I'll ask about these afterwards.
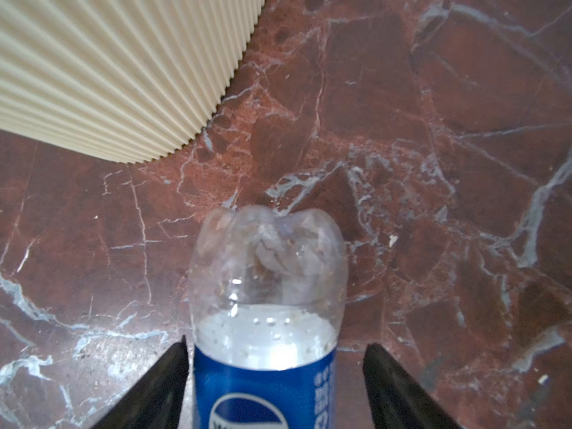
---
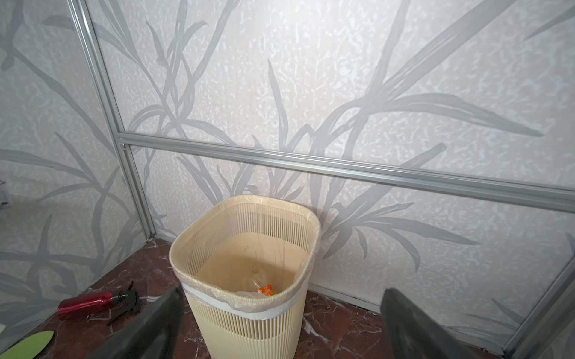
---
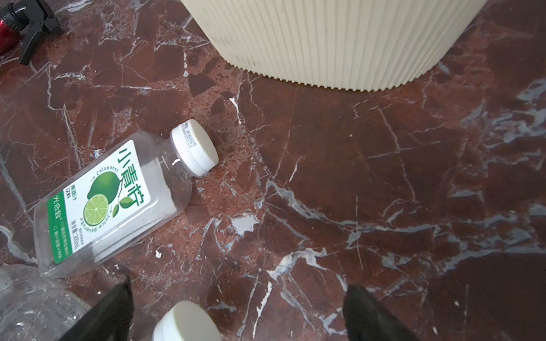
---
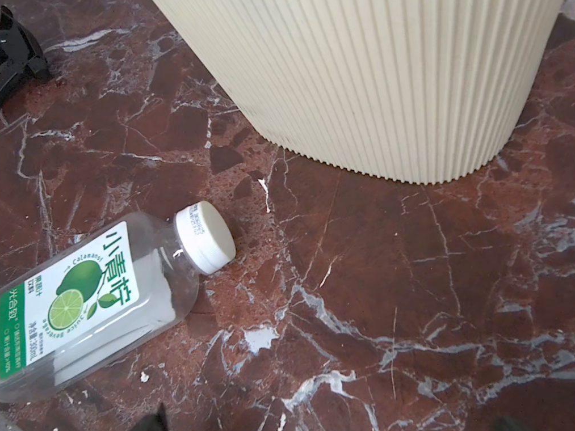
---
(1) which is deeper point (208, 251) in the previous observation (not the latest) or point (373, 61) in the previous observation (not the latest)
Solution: Of the pair point (208, 251) in the previous observation (not the latest) and point (373, 61) in the previous observation (not the latest), the one farther out is point (208, 251) in the previous observation (not the latest).
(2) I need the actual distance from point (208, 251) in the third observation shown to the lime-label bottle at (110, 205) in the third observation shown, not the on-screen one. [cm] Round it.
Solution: Taking depth into account, point (208, 251) in the third observation shown and the lime-label bottle at (110, 205) in the third observation shown are 8 cm apart.
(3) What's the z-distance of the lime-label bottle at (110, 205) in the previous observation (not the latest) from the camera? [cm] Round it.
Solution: The lime-label bottle at (110, 205) in the previous observation (not the latest) sits 17 cm from the camera.
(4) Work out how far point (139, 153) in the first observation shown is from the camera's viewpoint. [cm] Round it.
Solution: Point (139, 153) in the first observation shown has a depth from the camera of 12 cm.
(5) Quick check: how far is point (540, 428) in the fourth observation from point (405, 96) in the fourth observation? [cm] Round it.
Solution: Measured point to point, point (540, 428) in the fourth observation and point (405, 96) in the fourth observation are 16 cm apart.
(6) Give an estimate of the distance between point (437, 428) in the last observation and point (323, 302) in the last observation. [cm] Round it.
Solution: The direct distance between point (437, 428) in the last observation and point (323, 302) in the last observation works out to 8 cm.
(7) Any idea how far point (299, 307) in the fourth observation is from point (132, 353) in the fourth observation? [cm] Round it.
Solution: The real-world distance between point (299, 307) in the fourth observation and point (132, 353) in the fourth observation is approximately 11 cm.
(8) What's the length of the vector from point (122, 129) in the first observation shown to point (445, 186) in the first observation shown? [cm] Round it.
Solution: From point (122, 129) in the first observation shown to point (445, 186) in the first observation shown it is 16 cm.
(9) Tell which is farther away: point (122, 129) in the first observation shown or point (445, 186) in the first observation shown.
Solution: Between point (122, 129) in the first observation shown and point (445, 186) in the first observation shown, the object deeper in the scene is point (445, 186) in the first observation shown.
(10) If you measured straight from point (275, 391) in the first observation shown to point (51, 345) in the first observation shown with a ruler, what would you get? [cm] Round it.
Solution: Point (275, 391) in the first observation shown and point (51, 345) in the first observation shown sit about 14 cm from each other.
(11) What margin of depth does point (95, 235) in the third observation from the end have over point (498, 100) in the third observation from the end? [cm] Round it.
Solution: Seen from the camera, point (95, 235) in the third observation from the end lies further off than point (498, 100) in the third observation from the end by about 35 cm.
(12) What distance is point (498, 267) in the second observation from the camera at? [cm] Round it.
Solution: The depth of point (498, 267) in the second observation is 45 cm.
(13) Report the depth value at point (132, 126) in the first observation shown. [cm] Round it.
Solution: Looking through the camera, point (132, 126) in the first observation shown is about 9 cm away.
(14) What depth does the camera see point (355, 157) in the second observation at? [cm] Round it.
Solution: In camera coordinates, point (355, 157) in the second observation has a depth of 47 cm.
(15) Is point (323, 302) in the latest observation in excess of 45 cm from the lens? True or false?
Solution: False
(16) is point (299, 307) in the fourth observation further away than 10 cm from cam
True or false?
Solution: True
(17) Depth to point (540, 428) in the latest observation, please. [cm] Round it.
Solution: The scene depth at point (540, 428) in the latest observation is 17 cm.
